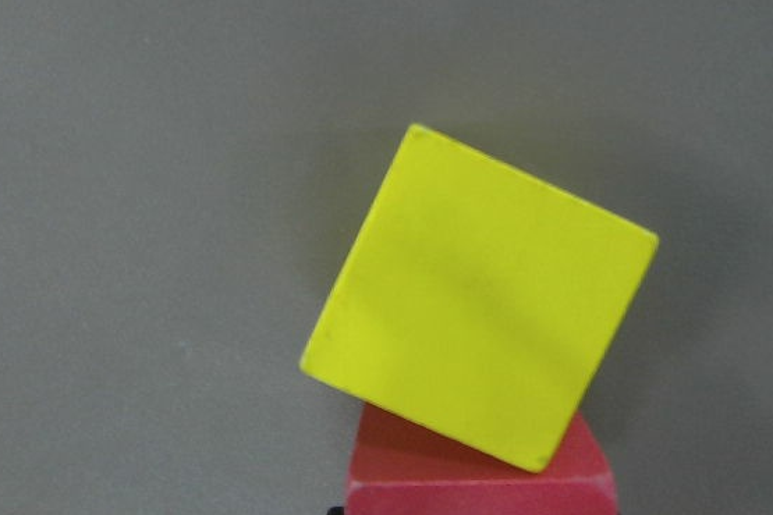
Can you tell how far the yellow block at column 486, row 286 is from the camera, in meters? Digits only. 0.118
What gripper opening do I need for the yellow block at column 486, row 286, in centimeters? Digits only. 5.0
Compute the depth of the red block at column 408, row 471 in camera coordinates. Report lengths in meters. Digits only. 0.119
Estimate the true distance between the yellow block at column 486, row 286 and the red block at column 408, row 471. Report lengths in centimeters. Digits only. 3.7
